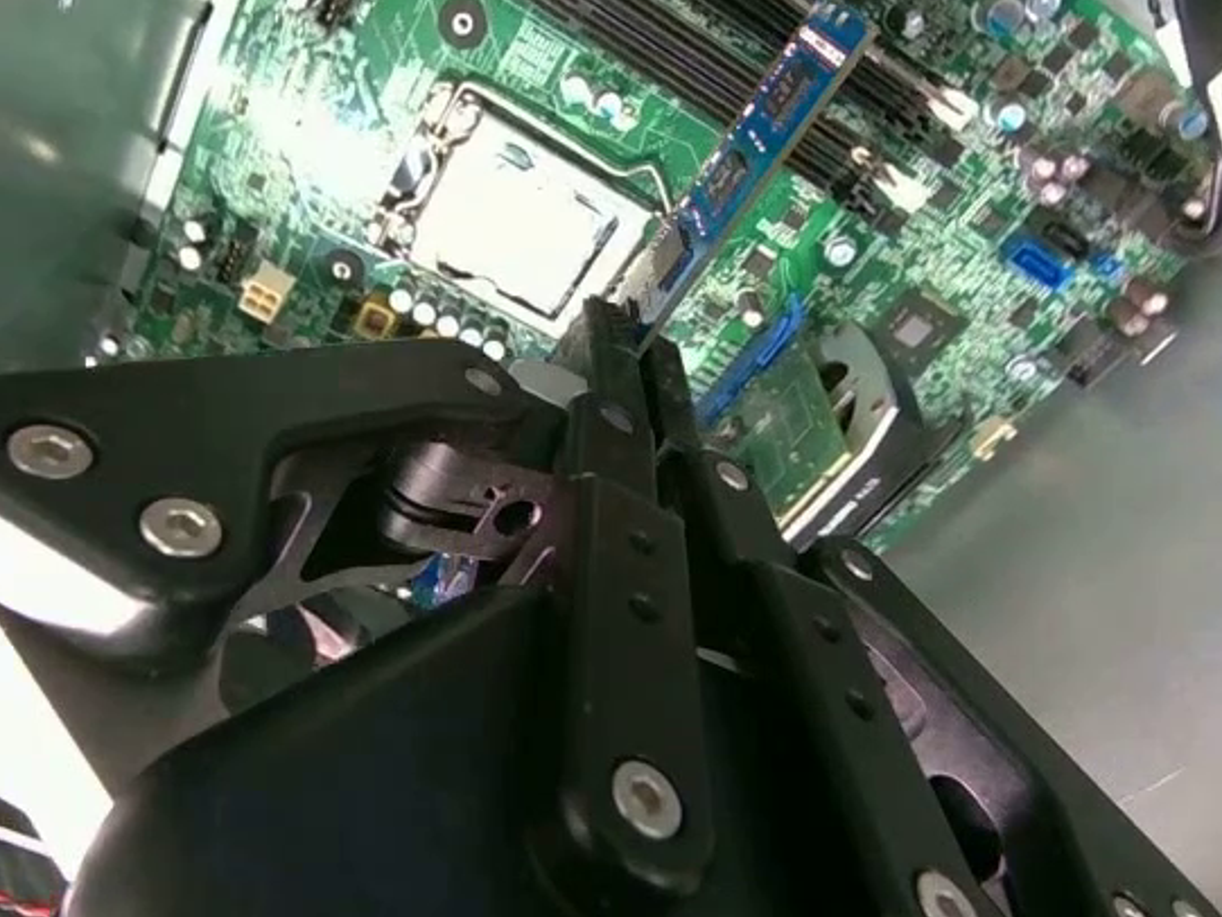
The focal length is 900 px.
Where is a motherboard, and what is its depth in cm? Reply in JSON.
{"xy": [477, 84], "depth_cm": 22.1}
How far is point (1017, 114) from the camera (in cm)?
21.0
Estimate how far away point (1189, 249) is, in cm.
18.6
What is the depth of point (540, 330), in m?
0.26
